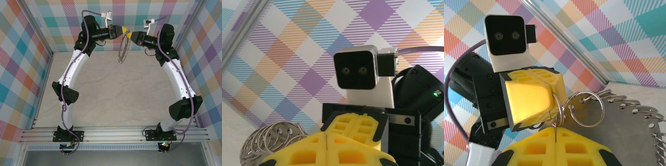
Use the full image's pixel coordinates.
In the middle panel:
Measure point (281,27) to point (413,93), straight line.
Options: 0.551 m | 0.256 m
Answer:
0.551 m
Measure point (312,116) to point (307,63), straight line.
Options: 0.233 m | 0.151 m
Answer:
0.233 m
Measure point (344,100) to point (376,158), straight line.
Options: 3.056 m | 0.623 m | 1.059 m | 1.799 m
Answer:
0.623 m
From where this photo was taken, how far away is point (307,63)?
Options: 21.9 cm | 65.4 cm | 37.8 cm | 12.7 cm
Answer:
65.4 cm
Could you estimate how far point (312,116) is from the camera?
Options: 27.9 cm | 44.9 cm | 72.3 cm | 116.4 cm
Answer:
72.3 cm
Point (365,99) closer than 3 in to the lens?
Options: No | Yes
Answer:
No
